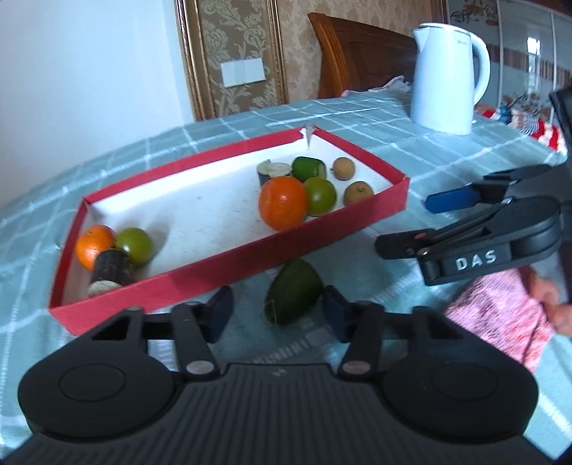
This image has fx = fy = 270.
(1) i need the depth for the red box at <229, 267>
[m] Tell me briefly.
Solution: The red box at <229, 267> has a depth from the camera of 0.172 m.
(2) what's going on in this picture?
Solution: a black gripper is at a small dark green object on a cloth-covered table, with a red-edged white tray of round items behind it, a pale jug, and another black device held at the right.
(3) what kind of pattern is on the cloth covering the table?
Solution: it has pale stripes crossing over a blue-green background, like a loose check.
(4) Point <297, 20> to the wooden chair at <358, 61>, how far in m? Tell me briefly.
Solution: The distance separating point <297, 20> and the wooden chair at <358, 61> is roughly 0.368 m.
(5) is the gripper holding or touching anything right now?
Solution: it looks like it has a small dark green oval object between its fingers, though it's hard to tell if it's actually gripping it.
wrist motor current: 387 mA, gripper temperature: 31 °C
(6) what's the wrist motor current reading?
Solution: the wrist motor current is 387 mA.
